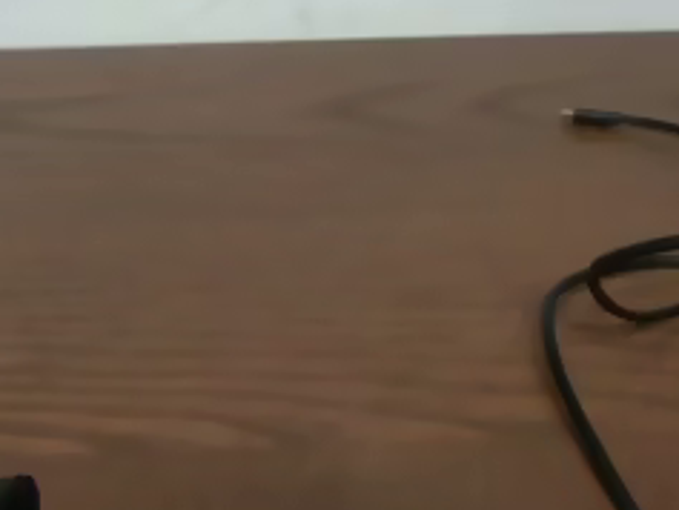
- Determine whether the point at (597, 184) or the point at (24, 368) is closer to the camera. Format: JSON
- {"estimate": "point at (24, 368)"}
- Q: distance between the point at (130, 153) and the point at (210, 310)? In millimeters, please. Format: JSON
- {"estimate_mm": 147}
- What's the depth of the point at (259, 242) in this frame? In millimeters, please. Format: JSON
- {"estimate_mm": 429}
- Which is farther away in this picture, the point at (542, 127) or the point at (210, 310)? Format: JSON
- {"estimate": "point at (542, 127)"}
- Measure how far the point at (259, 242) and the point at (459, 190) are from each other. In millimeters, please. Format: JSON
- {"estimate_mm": 99}
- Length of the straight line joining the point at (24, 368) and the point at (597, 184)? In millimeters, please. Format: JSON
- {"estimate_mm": 264}
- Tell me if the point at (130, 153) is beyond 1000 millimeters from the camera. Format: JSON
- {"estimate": false}
